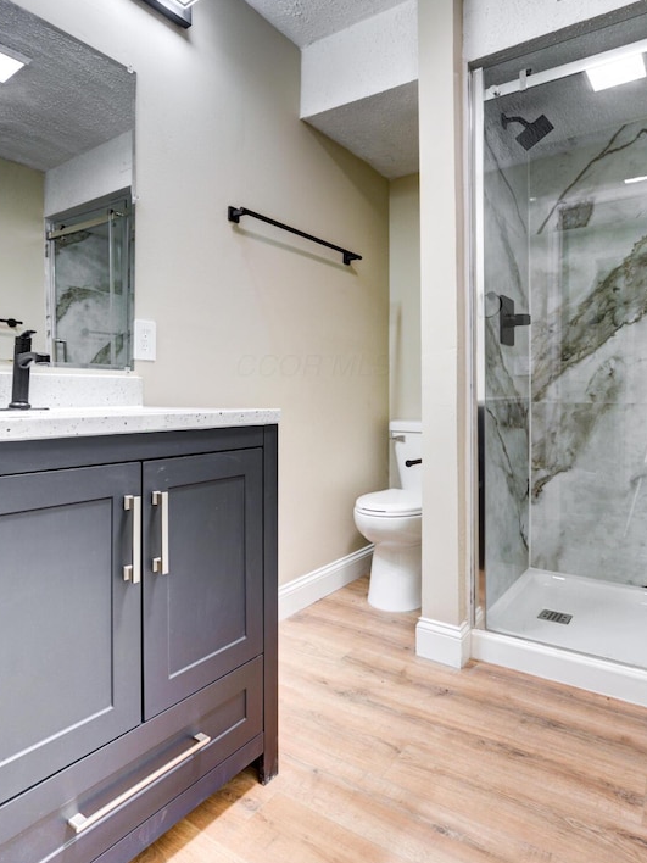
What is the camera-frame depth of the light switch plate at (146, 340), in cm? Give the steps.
Edge pixels: (145, 320), (144, 362)
Real span across the line of sight ~ 13.3 cm
Span in pixels = sqrt((145 - 144)**2 + (362 - 320)**2) = 42 px
Focal length ~ 570 px
Depth = focal length * real span / span in pixels = 570 * 13.3 / 42 = 180.5 cm
